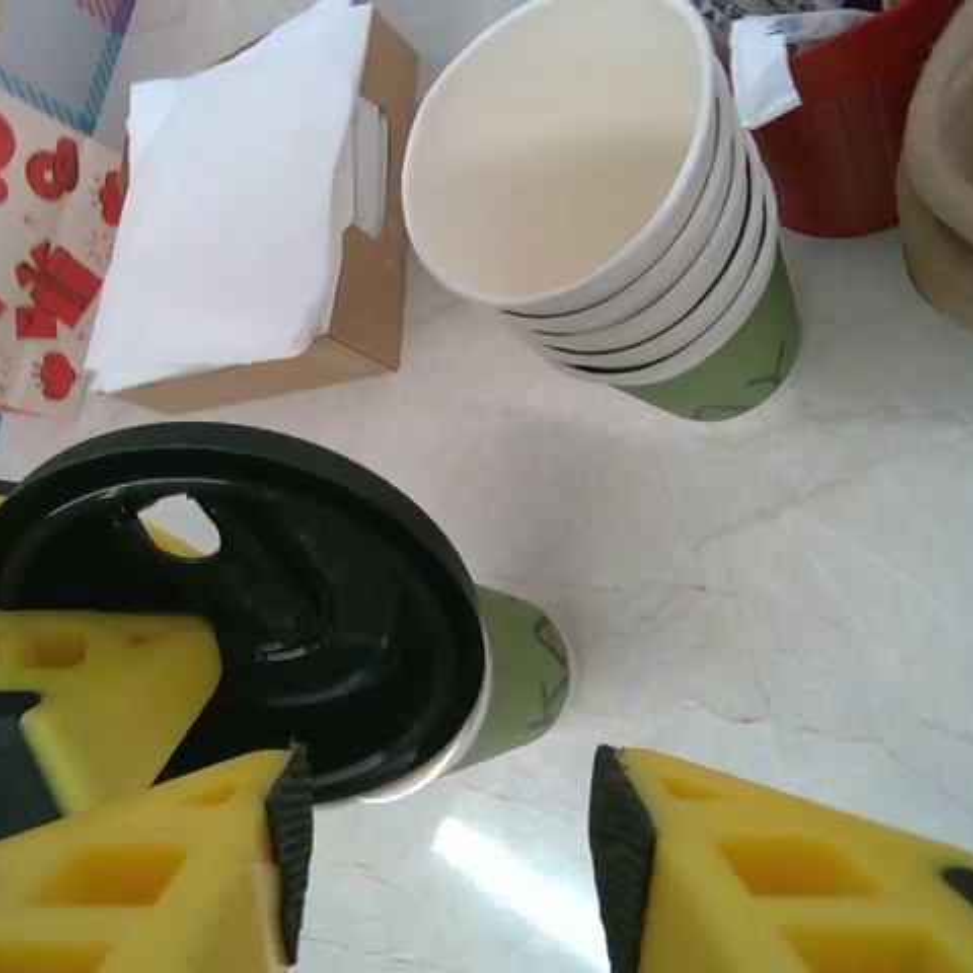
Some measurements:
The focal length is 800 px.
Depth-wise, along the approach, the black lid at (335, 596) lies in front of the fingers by 0.067 metres.
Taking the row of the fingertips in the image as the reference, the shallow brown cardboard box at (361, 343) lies above it.
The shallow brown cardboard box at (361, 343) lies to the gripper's left.
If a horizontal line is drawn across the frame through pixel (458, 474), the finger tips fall below it.
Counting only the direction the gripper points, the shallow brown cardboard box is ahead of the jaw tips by 0.342 metres.
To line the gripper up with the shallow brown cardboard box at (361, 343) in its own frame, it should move 0.042 metres to the left and 0.044 metres down.
